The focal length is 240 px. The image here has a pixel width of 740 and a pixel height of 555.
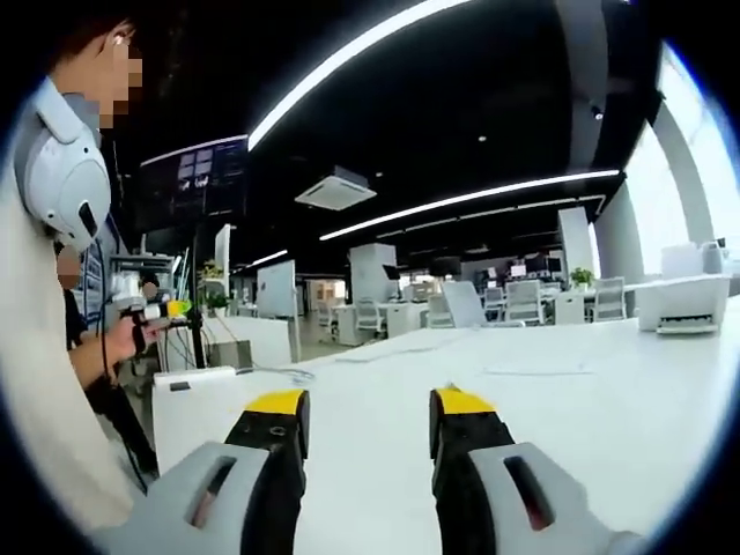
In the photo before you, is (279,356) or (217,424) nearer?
(217,424)

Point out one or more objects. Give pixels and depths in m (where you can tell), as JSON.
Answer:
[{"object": "person", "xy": [46, 347]}, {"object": "table", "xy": [578, 393]}, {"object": "white printer", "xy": [682, 303]}, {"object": "power strip", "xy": [198, 375], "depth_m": 0.445}, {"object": "thin cable", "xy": [289, 372]}]

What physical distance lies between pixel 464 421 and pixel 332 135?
114.40 inches

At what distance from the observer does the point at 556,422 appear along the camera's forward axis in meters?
0.203

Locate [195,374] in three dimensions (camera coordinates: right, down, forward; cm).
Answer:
(-41.7, 22.4, 44.4)

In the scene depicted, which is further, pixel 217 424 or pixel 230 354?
pixel 230 354

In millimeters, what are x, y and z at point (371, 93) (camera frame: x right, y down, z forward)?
(21, -1738, 1764)

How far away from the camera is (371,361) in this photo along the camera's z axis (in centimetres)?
66.5

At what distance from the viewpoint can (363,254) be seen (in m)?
4.987

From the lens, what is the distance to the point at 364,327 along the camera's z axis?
407.5 cm

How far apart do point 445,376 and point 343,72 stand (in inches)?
88.69

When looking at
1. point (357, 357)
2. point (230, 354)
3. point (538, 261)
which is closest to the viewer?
point (357, 357)

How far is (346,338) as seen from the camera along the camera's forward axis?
14.498ft

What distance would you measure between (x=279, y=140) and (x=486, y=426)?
119.32 inches

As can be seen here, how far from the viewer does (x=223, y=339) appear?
166.6cm

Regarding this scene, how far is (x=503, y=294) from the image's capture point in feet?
15.301

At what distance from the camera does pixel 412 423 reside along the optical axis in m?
0.295

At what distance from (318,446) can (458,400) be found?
239 millimetres
